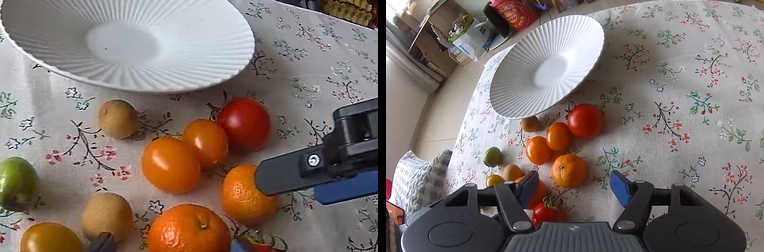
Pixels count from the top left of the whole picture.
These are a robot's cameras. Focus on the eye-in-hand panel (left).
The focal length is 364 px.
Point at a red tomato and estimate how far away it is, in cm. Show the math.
Pixel: (243, 123)
Edge pixels: (232, 99), (259, 150)
Apparent span = sqrt((259 - 232)^2 + (150 - 99)^2) = 58 px
Physical span ≈ 4.0 cm
Distance from the camera = focal length * physical span / apparent span = 364 * 4.0 / 58 = 25.1 cm
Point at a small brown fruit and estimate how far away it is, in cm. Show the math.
Pixel: (118, 118)
Edge pixels: (97, 119), (138, 119)
Apparent span = 138 - 97 = 41 px
Physical span ≈ 2.6 cm
Distance from the camera = focal length * physical span / apparent span = 364 * 2.6 / 41 = 23.1 cm
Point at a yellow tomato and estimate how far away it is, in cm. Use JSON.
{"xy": [50, 242], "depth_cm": 16.0}
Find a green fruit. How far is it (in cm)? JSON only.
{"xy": [15, 183], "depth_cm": 17.1}
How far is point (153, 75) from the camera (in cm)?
25.1
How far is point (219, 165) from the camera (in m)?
0.244
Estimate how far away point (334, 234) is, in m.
0.229
